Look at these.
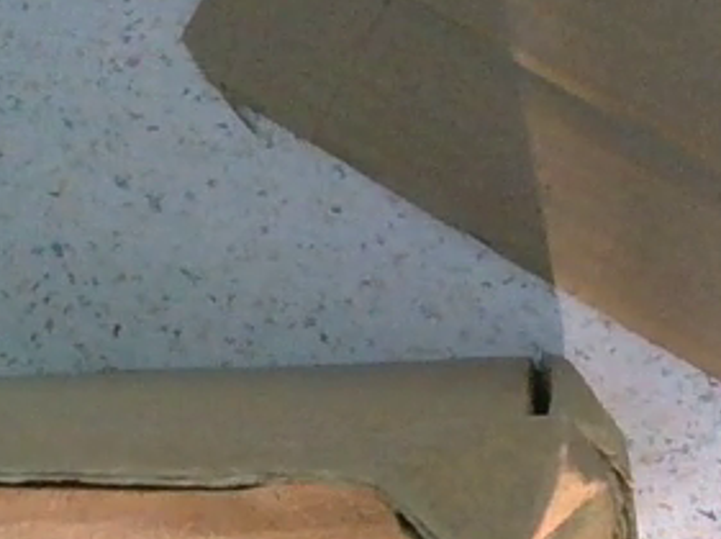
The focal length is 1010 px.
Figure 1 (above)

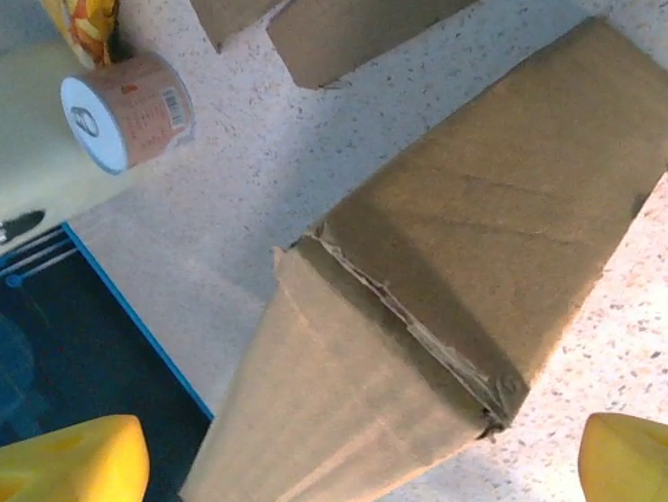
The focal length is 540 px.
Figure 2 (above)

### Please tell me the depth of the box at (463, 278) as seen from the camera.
12.4 centimetres.

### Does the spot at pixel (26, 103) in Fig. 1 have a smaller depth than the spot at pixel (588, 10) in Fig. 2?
No.

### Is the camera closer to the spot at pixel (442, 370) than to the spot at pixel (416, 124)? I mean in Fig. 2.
Yes.

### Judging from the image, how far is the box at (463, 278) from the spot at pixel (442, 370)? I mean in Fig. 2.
2.2 centimetres.

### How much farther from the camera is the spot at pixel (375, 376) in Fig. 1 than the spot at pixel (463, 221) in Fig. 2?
13.2 centimetres.

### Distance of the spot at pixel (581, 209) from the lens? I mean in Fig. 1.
26.3 centimetres.

